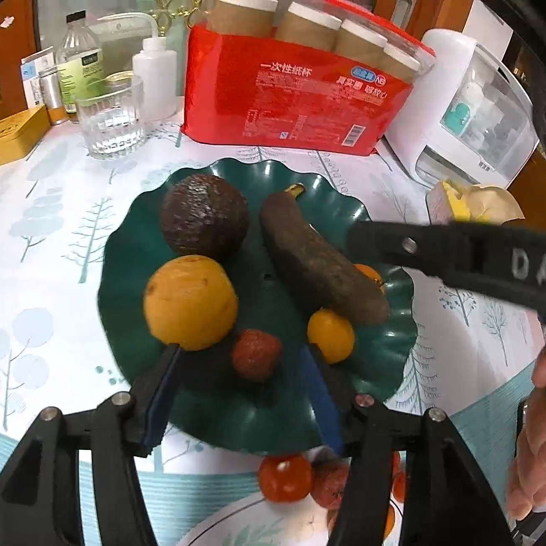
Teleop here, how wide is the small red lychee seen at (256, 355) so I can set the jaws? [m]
Best guess: 0.027 m.

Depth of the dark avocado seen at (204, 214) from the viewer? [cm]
Close to 15.0 cm.

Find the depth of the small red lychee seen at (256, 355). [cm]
Roughly 13.8 cm.

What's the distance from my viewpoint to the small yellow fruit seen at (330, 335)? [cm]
About 14.9 cm.

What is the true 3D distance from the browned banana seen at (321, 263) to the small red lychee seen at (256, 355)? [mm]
My estimate is 67 mm.

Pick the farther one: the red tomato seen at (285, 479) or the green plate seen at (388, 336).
My answer is the green plate.

